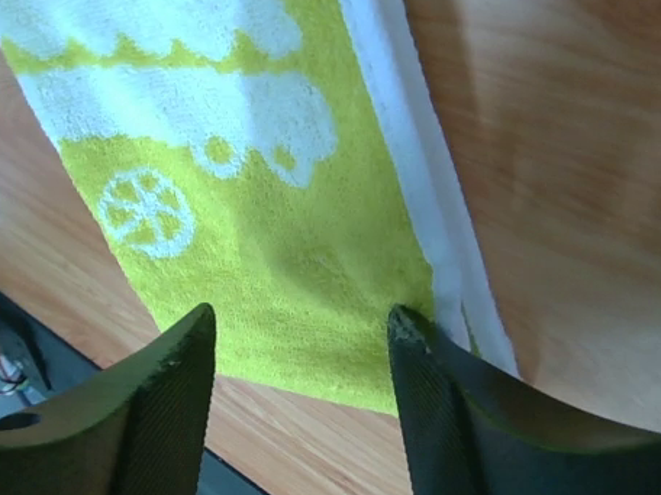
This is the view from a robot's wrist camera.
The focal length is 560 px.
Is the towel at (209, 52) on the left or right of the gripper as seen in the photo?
Left

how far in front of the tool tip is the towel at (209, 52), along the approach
3.3 centimetres

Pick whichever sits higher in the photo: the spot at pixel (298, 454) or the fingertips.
The fingertips

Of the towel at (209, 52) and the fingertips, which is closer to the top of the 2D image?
The towel at (209, 52)

